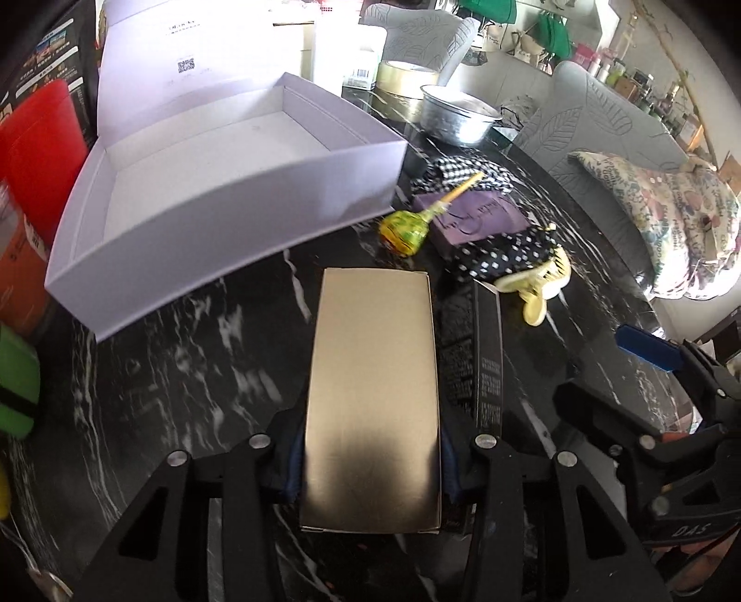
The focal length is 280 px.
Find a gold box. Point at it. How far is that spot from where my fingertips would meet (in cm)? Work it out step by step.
Where the fingertips would meet: at (368, 387), depth ≈ 13.1 cm
Gold box: at (371, 460), depth ≈ 8.0 cm
Forward = object depth − fingertip depth = 8.0 − 13.1 = -5.1 cm
Right of the fingertips ≈ 0.1 cm
Down from the fingertips ≈ 1.1 cm
Straight-line distance = √(forward² + right² + down²) = √((-5.1)² + 0.1² + 1.1²) = 5.2 cm
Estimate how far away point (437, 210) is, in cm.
16.1
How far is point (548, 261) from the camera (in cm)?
17.3
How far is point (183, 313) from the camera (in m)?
0.14
